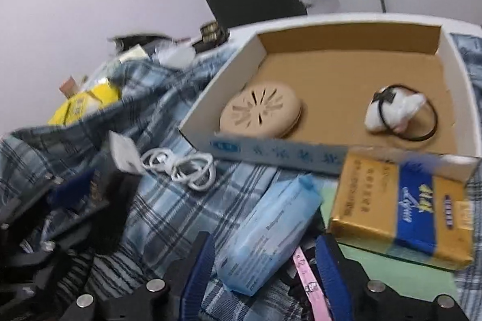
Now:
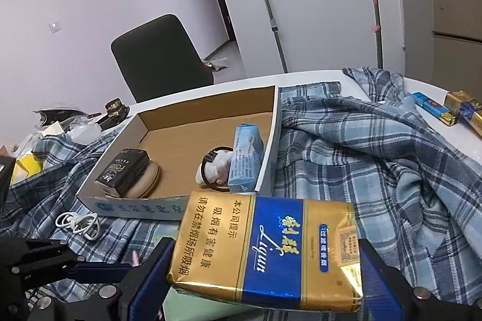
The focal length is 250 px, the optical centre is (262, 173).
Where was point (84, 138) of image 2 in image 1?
[175, 61]
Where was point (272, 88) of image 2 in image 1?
[437, 28]
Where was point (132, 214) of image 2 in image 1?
[268, 159]
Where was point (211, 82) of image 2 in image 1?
[306, 16]
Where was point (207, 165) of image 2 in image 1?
[385, 106]
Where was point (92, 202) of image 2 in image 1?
[205, 139]
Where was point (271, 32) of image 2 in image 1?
out of view
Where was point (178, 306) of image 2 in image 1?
hidden
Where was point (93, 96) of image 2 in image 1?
[171, 28]
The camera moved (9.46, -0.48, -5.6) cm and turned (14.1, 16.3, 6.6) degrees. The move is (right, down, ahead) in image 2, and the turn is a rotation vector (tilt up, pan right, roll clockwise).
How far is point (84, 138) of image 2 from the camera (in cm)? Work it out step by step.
In image 1: (175, 61)
Lens distortion: too large to triangulate
Depth by eye ≈ 42.9 cm
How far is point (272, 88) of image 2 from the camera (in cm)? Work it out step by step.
In image 1: (437, 28)
Lens distortion: too large to triangulate
Depth by eye ≈ 31.4 cm
